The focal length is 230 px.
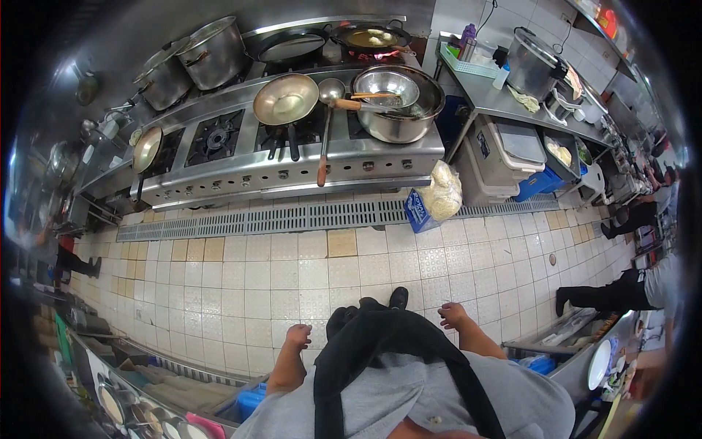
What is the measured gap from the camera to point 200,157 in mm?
838

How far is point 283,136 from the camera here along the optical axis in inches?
32.72

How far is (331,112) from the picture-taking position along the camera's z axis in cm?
88.4

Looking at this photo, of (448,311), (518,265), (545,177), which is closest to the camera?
(448,311)

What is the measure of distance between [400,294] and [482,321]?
0.642 meters

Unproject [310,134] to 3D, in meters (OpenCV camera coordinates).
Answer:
(-0.165, -0.349, 0.859)

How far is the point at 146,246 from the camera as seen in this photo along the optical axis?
144.4cm

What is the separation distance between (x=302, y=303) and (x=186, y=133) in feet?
4.072

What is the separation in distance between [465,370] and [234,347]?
158.8 centimetres

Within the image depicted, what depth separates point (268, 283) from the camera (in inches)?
55.54

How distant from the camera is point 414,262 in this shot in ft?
4.694

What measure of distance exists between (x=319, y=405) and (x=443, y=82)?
6.024ft

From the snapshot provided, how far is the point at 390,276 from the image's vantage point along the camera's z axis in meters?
1.400

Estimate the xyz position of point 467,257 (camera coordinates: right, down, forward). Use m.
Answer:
(0.822, 0.265, 1.425)

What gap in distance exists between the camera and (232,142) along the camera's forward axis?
2.918ft

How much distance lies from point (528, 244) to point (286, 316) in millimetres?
1936

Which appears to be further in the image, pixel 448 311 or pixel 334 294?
pixel 334 294

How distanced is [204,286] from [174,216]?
77.1 centimetres

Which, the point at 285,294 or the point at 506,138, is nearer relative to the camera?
the point at 506,138

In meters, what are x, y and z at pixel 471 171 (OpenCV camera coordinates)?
(0.892, -0.362, 1.473)

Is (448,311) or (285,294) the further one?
(285,294)

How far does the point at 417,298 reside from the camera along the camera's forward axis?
133.7 cm

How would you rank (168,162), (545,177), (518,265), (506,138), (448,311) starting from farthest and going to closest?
(518,265), (545,177), (506,138), (168,162), (448,311)
